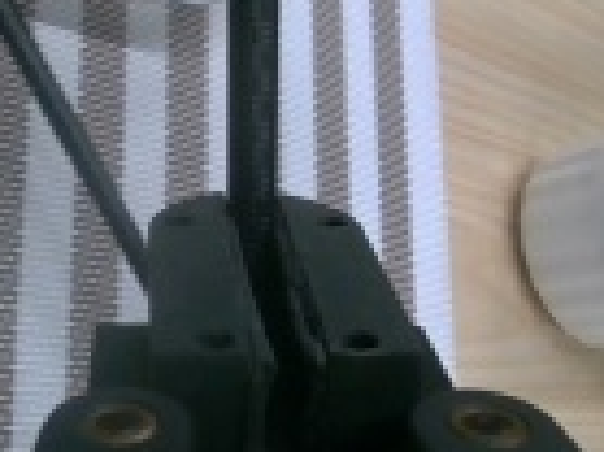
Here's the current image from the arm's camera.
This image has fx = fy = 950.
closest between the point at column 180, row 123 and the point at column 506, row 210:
The point at column 180, row 123.
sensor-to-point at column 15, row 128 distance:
18.5cm.
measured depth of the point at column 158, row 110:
21.0cm.
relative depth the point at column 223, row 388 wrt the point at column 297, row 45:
-16.8cm.
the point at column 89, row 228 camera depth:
19.2cm.
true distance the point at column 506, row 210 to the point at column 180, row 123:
11.8cm.
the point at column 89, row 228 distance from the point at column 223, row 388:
12.2cm.
